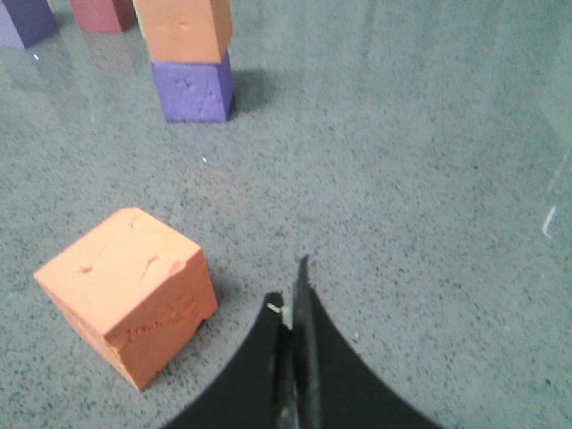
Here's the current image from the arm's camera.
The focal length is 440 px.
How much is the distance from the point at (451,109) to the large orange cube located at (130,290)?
Somewhere around 33.7cm.

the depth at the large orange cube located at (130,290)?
About 21.7cm from the camera.

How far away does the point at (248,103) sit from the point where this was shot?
About 44.4cm from the camera.

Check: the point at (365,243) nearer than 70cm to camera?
Yes

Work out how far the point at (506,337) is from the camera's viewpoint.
Roughly 25.3cm from the viewpoint.

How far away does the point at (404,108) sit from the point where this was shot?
It's roughly 42.4cm from the lens.

